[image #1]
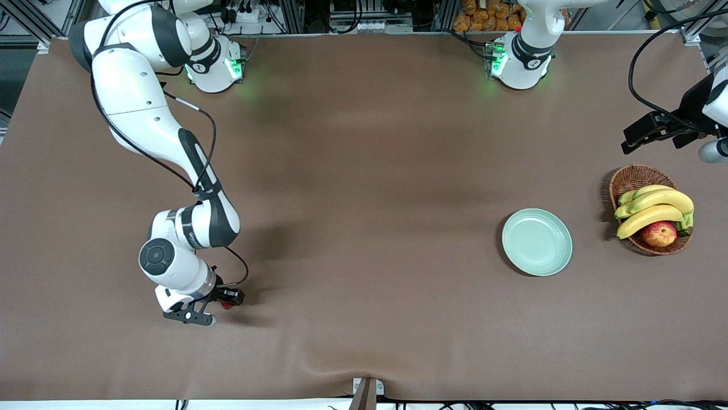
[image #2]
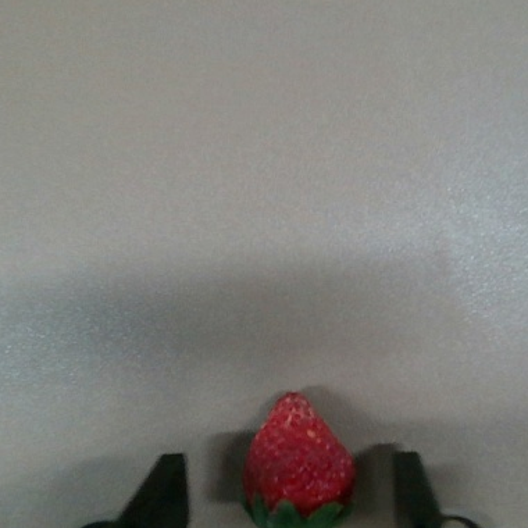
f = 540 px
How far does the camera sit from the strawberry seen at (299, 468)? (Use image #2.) It's 14.4 centimeters away.
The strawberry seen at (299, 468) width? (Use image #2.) About 3.2 centimeters across.
